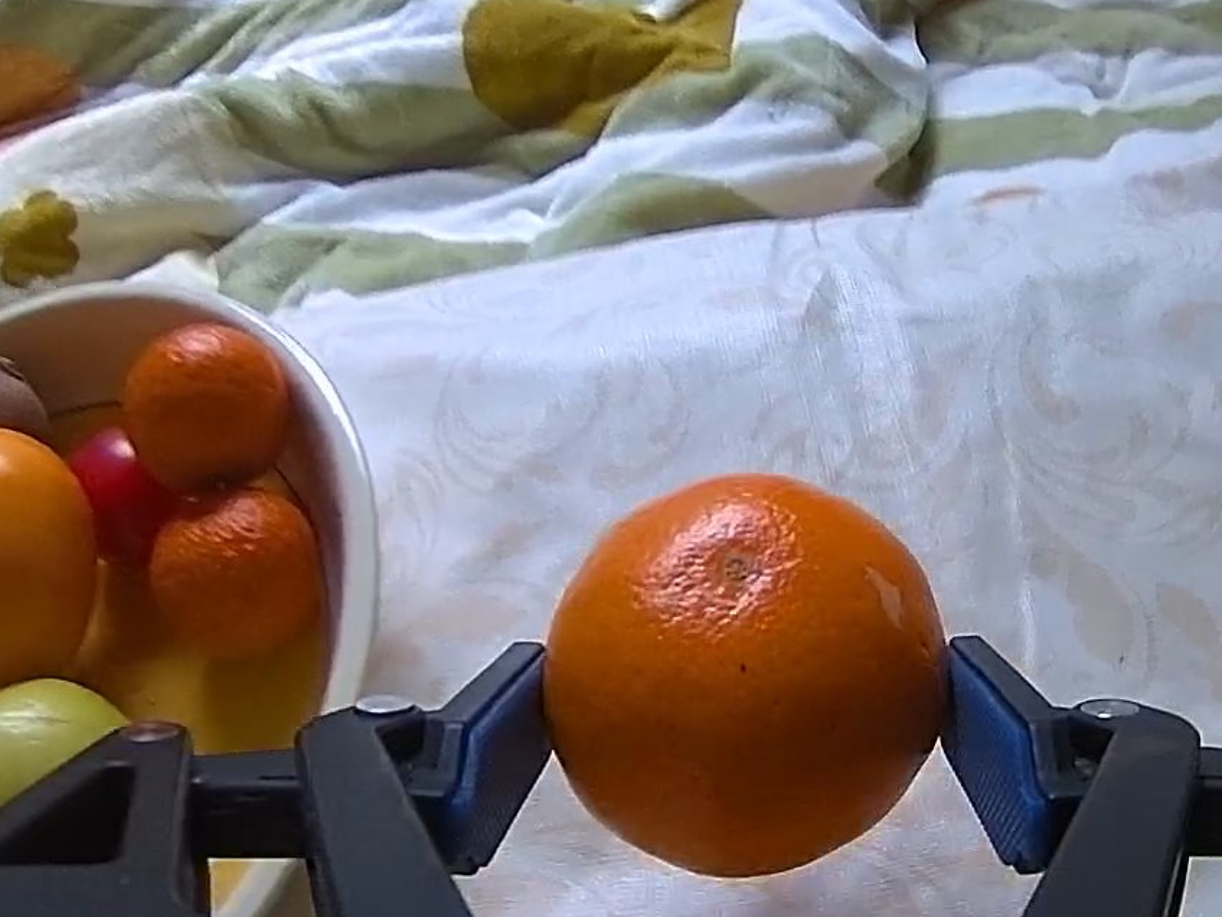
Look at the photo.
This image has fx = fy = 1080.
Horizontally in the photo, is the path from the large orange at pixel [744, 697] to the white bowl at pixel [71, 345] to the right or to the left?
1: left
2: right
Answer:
1
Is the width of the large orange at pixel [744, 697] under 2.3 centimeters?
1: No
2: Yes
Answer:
1
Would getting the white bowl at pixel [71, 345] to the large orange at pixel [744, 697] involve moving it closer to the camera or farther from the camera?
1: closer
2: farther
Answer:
1
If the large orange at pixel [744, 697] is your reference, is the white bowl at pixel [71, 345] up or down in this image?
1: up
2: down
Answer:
1
